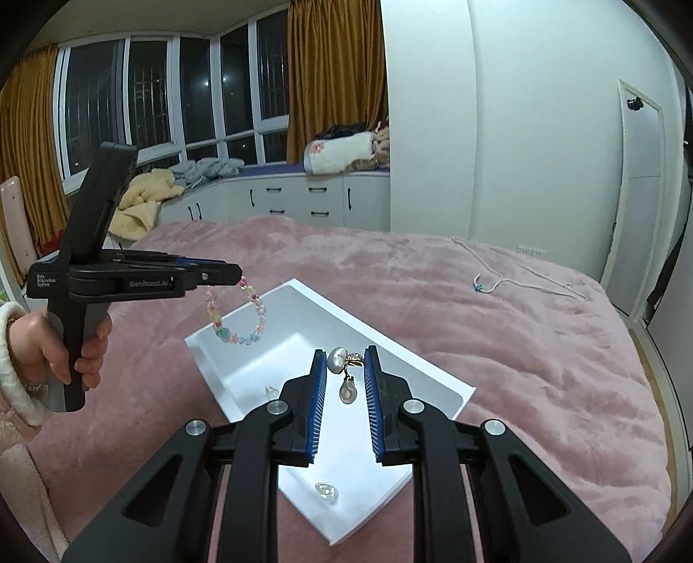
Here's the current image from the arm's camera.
Need depth of the point at (337, 438) from the camera.
28.4 centimeters
distance from camera to the point at (286, 211)?
181.4 centimeters
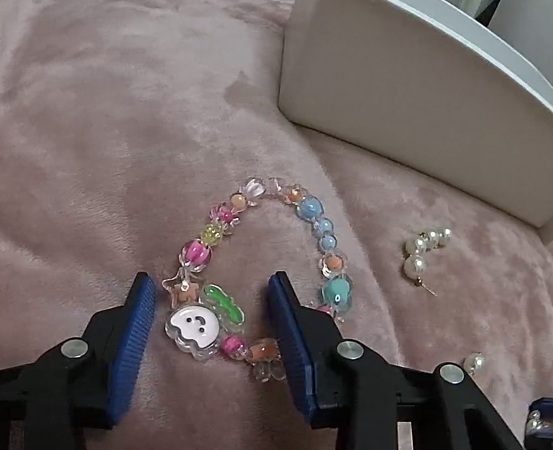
Need depth of the point at (296, 366) from the camera.
8.5 centimeters
distance from camera to the point at (349, 231)?
17.2 centimeters
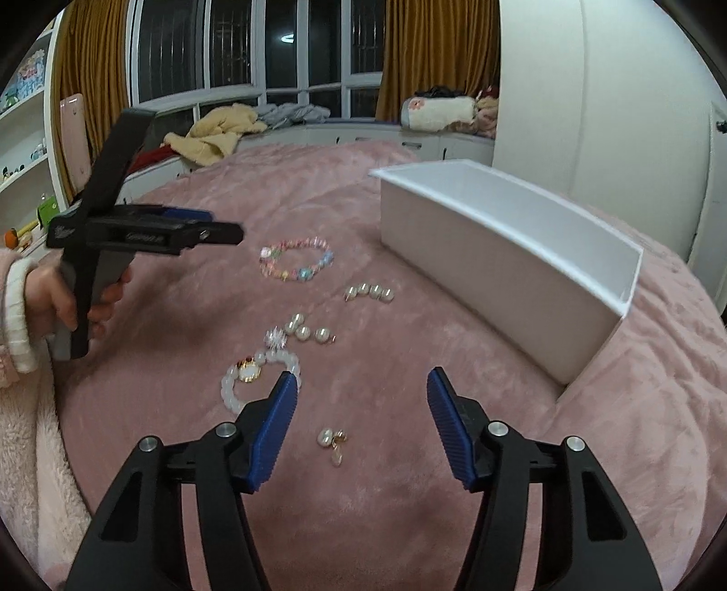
Need depth of the point at (515, 296) from the camera.
20.5 centimeters
distance from camera to the point at (490, 83)?
129.8 centimeters
